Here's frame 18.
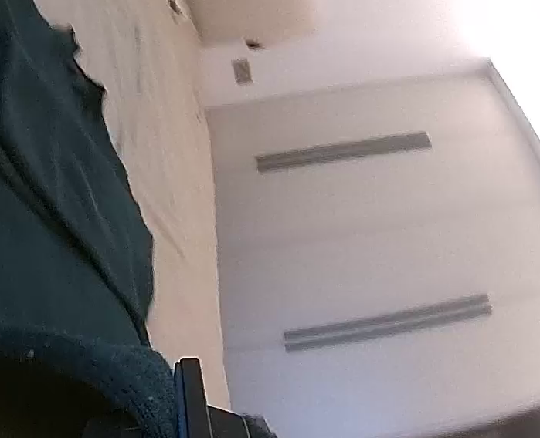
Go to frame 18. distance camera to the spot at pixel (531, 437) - 3.39 meters
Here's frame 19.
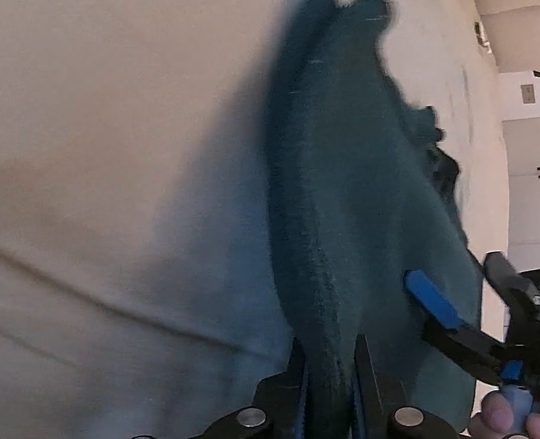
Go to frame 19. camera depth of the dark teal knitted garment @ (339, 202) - 0.17 meters
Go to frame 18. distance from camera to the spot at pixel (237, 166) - 2.87 meters
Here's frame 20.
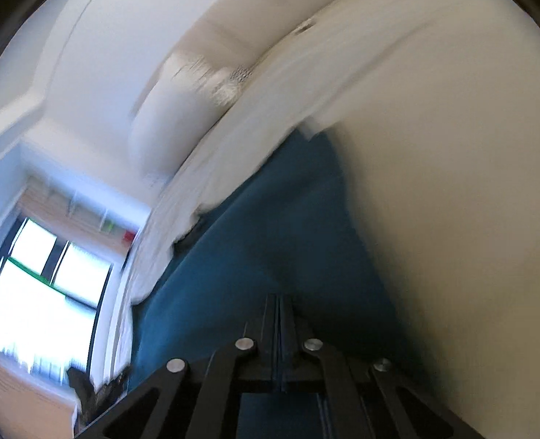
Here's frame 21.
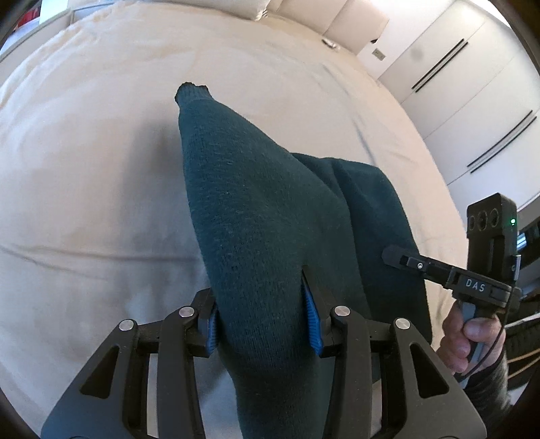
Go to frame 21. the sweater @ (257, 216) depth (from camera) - 0.10 meters
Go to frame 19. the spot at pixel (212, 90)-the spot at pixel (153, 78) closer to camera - the spot at pixel (153, 78)
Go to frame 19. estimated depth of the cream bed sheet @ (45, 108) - 0.10 meters
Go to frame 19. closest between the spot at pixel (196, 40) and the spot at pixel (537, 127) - the spot at pixel (196, 40)
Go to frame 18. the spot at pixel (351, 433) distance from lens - 2.14 meters
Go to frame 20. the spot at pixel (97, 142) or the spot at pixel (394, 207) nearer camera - the spot at pixel (394, 207)
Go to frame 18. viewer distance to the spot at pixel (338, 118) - 3.02 meters
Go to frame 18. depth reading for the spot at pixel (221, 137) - 2.98 meters
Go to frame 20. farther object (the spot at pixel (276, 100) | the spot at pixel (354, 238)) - the spot at pixel (276, 100)
